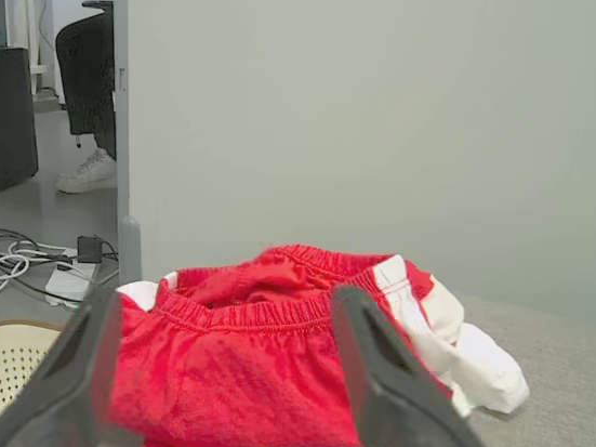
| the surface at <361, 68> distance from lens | 0.749 m. |
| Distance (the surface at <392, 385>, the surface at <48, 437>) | 0.048 m. |
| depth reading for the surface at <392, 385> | 0.078 m. |
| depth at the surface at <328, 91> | 0.774 m. |
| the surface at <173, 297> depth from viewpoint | 0.322 m. |
